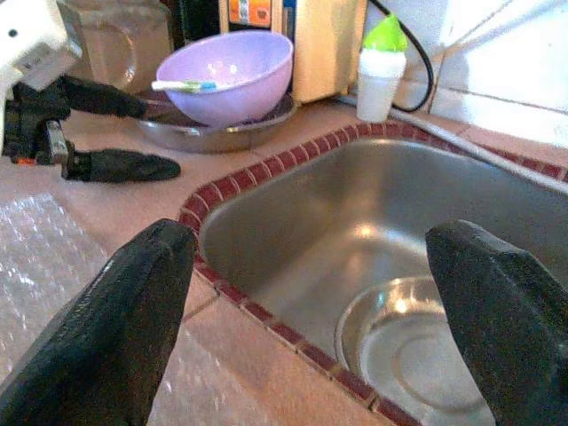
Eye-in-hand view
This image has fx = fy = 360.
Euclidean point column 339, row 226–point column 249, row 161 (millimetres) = 166
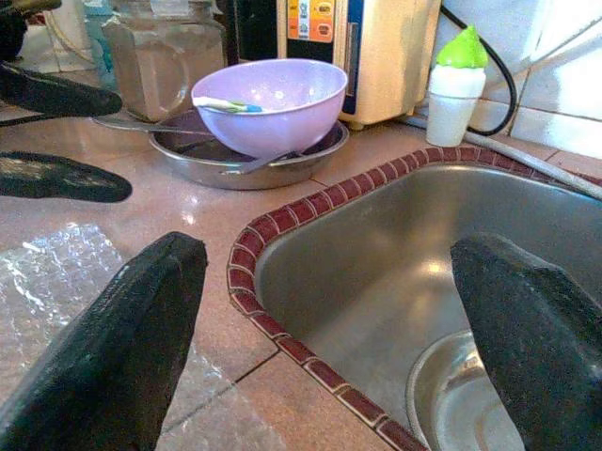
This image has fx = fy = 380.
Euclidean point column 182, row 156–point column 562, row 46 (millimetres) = 399
